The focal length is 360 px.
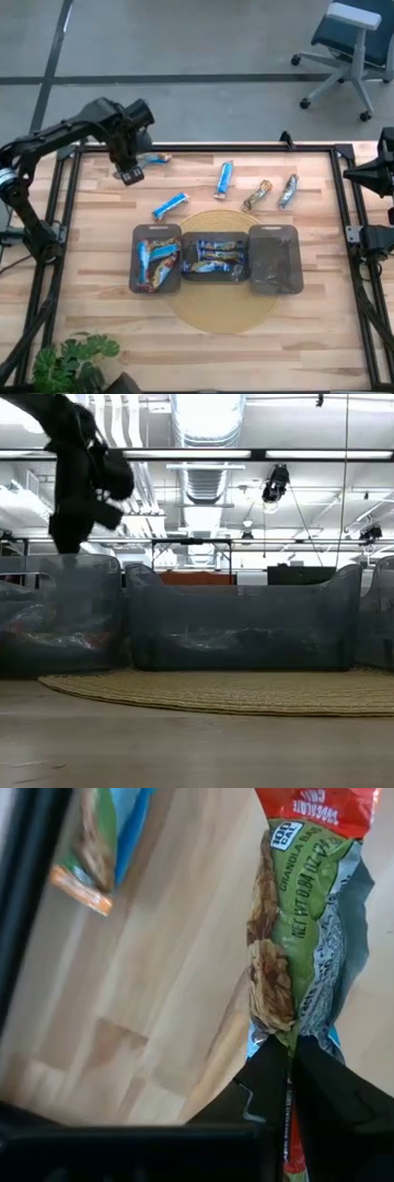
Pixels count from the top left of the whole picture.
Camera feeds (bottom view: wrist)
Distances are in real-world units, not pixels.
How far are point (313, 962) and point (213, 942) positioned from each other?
14.1 cm

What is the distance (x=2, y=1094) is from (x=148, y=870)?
0.206m

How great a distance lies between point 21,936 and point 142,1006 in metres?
0.087

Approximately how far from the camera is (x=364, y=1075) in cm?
24.2

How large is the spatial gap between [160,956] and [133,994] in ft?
0.108

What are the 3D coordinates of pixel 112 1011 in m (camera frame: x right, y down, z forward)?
(-0.057, 0.019, 0.258)

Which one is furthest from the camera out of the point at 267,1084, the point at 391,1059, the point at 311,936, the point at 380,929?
the point at 391,1059

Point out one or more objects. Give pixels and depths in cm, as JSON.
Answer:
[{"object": "green granola bar", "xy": [300, 930], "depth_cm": 9.2}]

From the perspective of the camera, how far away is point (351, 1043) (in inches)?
9.28

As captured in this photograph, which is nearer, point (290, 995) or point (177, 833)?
point (290, 995)

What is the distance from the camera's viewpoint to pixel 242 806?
0.203 meters

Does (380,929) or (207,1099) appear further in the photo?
(207,1099)

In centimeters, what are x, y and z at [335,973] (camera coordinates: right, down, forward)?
(4.0, -0.3, 9.9)

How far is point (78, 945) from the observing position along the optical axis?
24.7 cm

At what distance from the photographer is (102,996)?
25.6 centimetres

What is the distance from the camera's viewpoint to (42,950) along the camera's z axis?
252mm

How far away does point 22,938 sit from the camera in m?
0.247

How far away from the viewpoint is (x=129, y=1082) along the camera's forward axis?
0.274 m
